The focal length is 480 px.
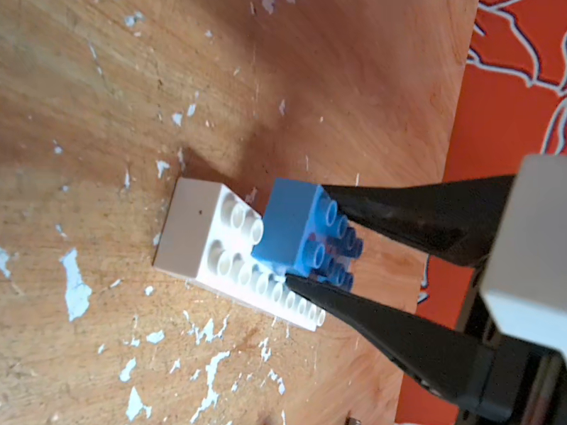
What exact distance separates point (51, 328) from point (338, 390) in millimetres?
312

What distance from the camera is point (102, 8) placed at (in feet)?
0.428

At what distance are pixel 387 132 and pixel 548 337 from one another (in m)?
0.305

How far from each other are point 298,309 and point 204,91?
4.28 inches

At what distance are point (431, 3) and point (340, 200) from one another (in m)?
0.326

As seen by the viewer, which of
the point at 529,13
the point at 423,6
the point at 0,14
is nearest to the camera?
the point at 0,14

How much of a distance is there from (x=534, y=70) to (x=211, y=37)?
0.673 meters

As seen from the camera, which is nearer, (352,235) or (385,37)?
(352,235)

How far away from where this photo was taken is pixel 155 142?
0.509 feet

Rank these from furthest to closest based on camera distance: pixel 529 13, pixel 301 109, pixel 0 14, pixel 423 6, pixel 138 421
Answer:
pixel 529 13
pixel 423 6
pixel 301 109
pixel 138 421
pixel 0 14

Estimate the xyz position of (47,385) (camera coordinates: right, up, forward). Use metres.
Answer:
(-0.067, -0.045, 0.123)

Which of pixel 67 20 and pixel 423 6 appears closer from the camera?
pixel 67 20

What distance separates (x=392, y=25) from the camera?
0.374m

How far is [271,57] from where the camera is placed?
0.219 m

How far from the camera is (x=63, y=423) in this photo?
0.423 feet

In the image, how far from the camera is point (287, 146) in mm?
243

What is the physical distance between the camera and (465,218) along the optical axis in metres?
0.191

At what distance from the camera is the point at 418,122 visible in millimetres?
501

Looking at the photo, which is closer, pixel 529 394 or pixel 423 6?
pixel 529 394

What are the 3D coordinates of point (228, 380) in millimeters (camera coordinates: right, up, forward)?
(-26, -76, 219)

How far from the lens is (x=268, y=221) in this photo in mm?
191

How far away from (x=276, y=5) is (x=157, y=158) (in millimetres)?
96

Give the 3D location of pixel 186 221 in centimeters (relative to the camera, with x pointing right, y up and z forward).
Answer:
(-3.4, -0.3, 16.3)
